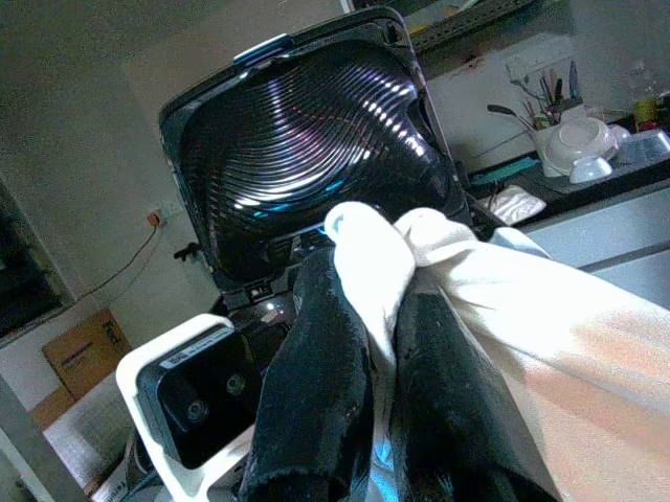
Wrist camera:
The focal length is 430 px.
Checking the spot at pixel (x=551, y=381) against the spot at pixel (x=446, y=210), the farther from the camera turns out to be the spot at pixel (x=446, y=210).
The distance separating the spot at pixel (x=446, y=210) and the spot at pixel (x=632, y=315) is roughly 61.6 cm.
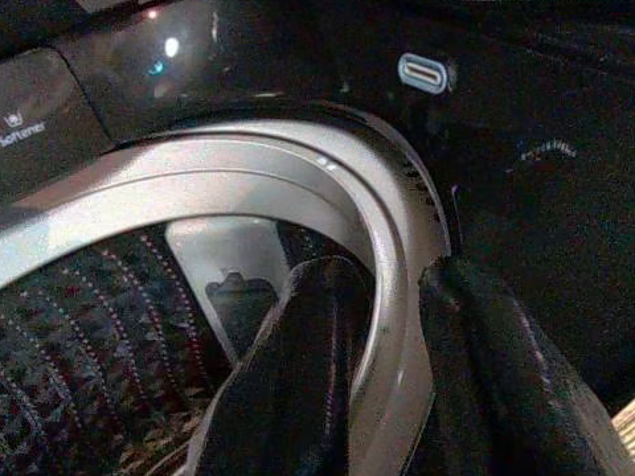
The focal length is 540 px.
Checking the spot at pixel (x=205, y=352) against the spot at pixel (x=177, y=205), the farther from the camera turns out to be the spot at pixel (x=205, y=352).
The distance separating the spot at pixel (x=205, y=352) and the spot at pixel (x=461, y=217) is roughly 44.4 cm.
